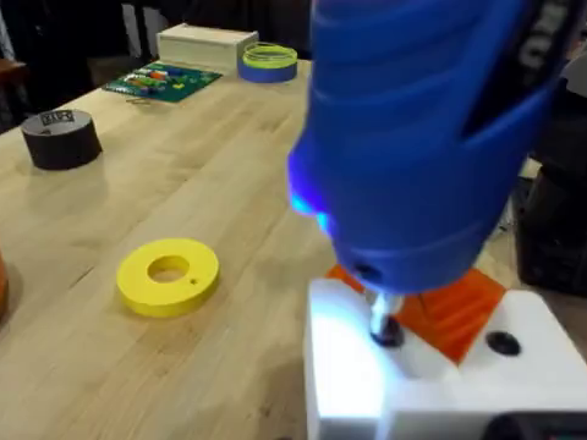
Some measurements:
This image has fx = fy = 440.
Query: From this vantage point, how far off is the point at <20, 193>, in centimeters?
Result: 52.3 cm
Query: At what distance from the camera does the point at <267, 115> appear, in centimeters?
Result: 73.2 cm
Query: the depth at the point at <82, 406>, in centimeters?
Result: 30.6 cm
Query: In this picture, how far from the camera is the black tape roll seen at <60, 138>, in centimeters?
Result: 55.4 cm
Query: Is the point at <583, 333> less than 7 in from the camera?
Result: No
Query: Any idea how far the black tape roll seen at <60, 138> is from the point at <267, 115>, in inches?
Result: 12.3 in
